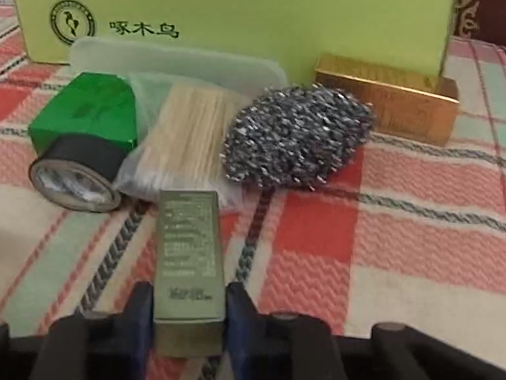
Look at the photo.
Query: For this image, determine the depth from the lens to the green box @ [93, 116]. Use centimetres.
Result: Around 23.8 cm.
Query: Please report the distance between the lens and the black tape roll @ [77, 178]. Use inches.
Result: Around 8.1 in.
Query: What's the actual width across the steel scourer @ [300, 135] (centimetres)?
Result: Around 4.6 cm.
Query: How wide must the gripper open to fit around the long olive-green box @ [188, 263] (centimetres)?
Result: Around 2.0 cm.
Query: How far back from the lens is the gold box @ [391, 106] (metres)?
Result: Around 0.241 m.
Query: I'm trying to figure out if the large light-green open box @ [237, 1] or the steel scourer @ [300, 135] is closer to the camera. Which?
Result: The steel scourer.
